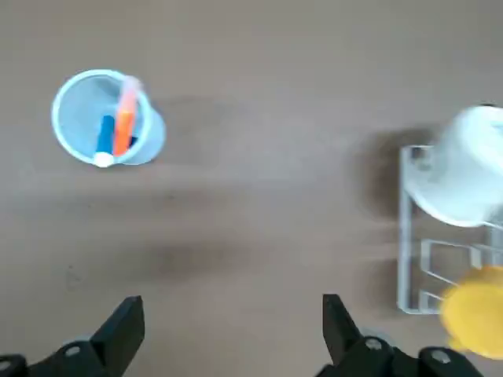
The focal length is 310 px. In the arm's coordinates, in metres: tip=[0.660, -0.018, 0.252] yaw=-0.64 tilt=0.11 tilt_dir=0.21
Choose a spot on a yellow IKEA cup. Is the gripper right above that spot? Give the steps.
Yellow IKEA cup: pixel (472, 305)
Going straight down, the gripper lands at: (232, 225)
Gap right in the image ≈ 0.218 m
Gap up in the image ≈ -0.056 m
Image right, in the arm's axes = (cos(yaw), sin(yaw)) = (cos(-0.64), sin(-0.64)) = (0.802, -0.597)
Image up, in the arm's axes = (-sin(yaw), cos(yaw)) = (0.597, 0.802)
Move = gap right × image right + gap up × image up = 0.218 × (0.802, -0.597) + (-0.056) × (0.597, 0.802) = (0.141, -0.175) m
Goal = tip + move = (0.660, -0.018) + (0.141, -0.175) = (0.801, -0.193) m
Distance to move = √(0.141² + (-0.175)²) = 0.225 m
Lined up (within 0.02 m)? 0.225 ≥ 0.02, so no
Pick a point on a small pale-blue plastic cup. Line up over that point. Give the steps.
Small pale-blue plastic cup: pixel (88, 97)
Going straight down, the gripper lands at: (232, 225)
Gap right in the image ≈ -0.147 m
Gap up in the image ≈ 0.146 m
Image right, in the arm's axes = (cos(yaw), sin(yaw)) = (cos(-0.64), sin(-0.64)) = (0.802, -0.597)
Image up, in the arm's axes = (-sin(yaw), cos(yaw)) = (0.597, 0.802)
Move = gap right × image right + gap up × image up = -0.147 × (0.802, -0.597) + 0.146 × (0.597, 0.802) = (-0.031, 0.205) m
Goal = tip + move = (0.660, -0.018) + (-0.031, 0.205) = (0.629, 0.187) m
Distance to move = √((-0.031)² + 0.205²) = 0.207 m
Lined up already (within 0.02 m)? 0.207 ≥ 0.02, so no
